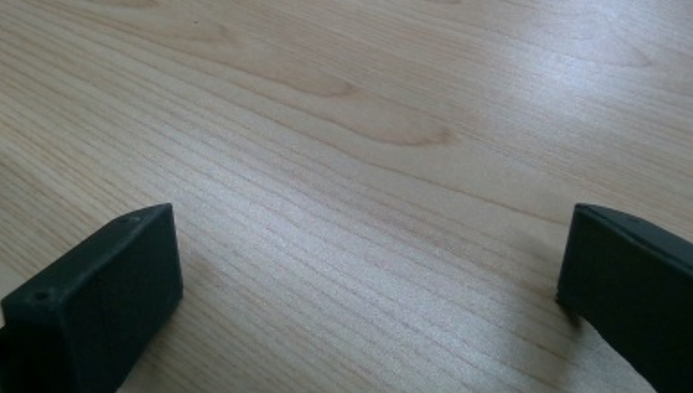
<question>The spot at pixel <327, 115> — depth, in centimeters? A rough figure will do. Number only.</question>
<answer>12</answer>
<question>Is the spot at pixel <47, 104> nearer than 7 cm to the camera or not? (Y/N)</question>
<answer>N</answer>
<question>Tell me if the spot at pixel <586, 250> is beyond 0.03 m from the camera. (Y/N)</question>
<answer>Y</answer>
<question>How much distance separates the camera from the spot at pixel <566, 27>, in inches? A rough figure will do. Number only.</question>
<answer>5</answer>
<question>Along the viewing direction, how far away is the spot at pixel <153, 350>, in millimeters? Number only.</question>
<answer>90</answer>
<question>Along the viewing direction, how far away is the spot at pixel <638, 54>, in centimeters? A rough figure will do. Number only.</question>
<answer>13</answer>
